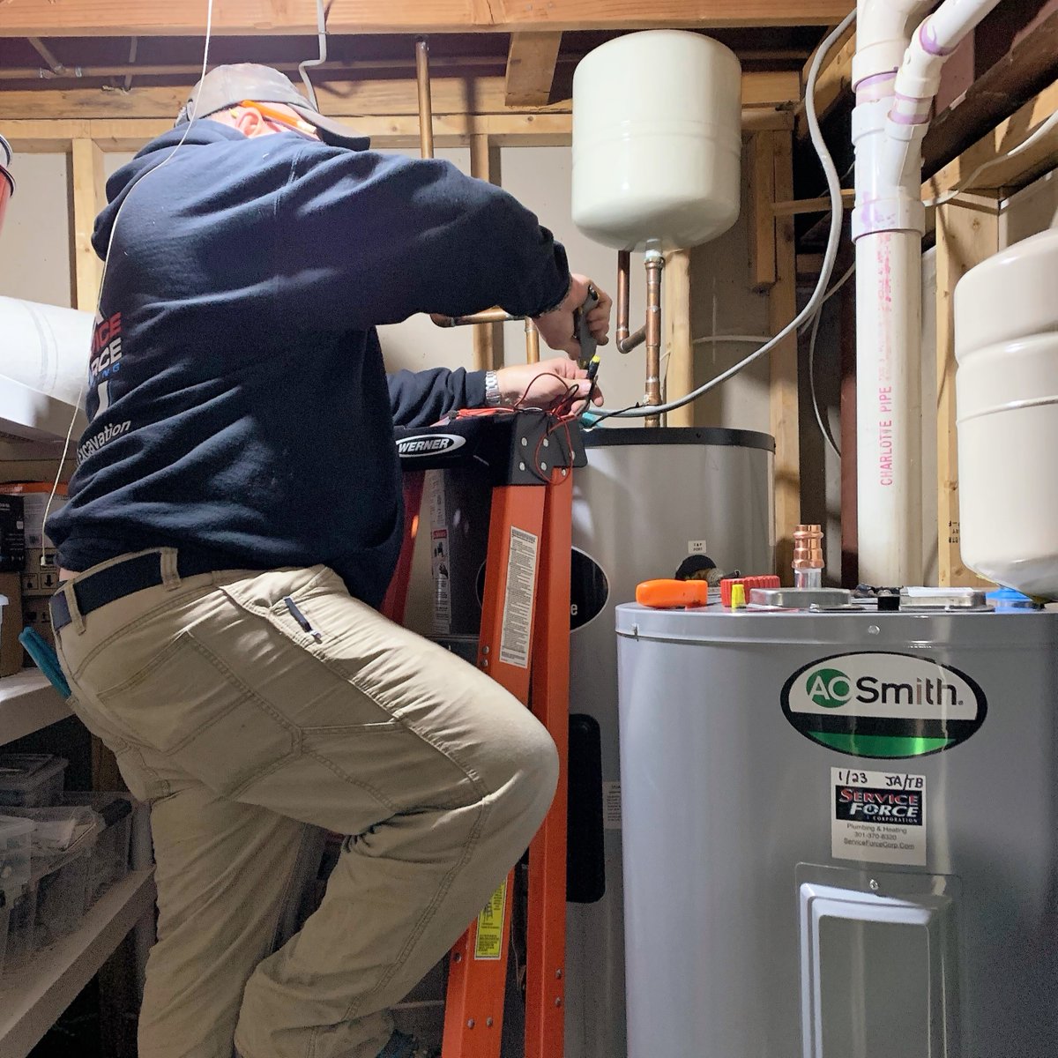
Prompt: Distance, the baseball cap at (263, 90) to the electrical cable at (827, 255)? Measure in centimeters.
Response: Approximately 89.3 centimeters.

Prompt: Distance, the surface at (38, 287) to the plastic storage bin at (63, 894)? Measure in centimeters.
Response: Approximately 124.8 centimeters.

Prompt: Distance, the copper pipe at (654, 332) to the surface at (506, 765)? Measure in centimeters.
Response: Approximately 100.3 centimeters.

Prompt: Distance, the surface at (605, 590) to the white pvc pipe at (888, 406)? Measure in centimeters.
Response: Approximately 49.3 centimeters.

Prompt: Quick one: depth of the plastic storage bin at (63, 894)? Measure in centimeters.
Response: 190.5 centimeters or so.

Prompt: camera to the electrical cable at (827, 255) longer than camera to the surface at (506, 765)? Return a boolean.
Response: True

